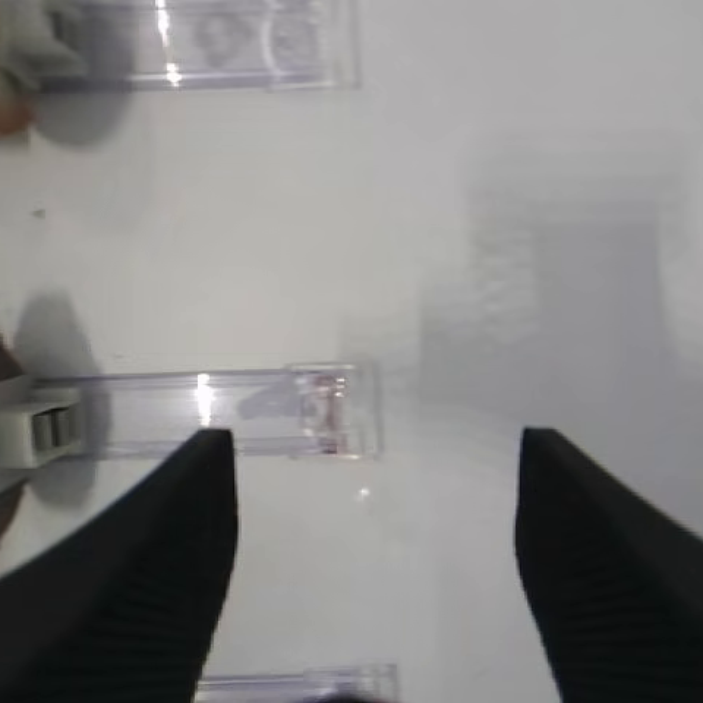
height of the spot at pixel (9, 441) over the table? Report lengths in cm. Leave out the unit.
4.1
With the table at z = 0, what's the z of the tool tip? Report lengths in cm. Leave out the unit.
16.6
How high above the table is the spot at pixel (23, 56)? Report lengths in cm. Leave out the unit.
2.7
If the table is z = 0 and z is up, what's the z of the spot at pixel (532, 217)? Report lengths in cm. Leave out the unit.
0.0
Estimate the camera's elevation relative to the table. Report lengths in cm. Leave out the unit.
28.6
